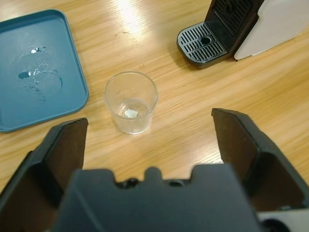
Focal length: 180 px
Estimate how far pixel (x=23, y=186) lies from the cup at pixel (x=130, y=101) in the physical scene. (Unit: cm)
26.5 centimeters
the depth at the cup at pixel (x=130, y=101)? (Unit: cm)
32.3 centimeters
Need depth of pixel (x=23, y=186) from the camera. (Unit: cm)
6.3 centimeters
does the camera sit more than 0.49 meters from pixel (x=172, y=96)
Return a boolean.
false
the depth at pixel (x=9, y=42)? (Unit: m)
0.345 meters
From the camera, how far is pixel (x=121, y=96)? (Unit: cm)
31.9 centimeters
